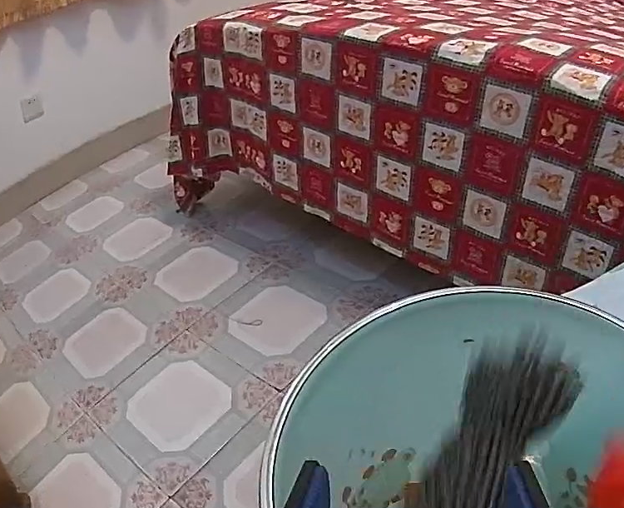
- From where the camera stands, is the surface at (468, 266) or the surface at (500, 50) closer?
- The surface at (500, 50).
- From where the camera stands, is the surface at (59, 103) or the surface at (527, 265) closer?
- The surface at (527, 265).
- From where the camera stands, is the surface at (197, 477) or the surface at (231, 190) closer?
- The surface at (197, 477).
- does the surface at (180, 492) sit further than 59 cm away from the lens
Reply YES or NO.
- YES.
- Let me check the distance from the surface at (468, 266) to the surface at (59, 103). In centimeters, please.
- Roughly 167.0 cm.
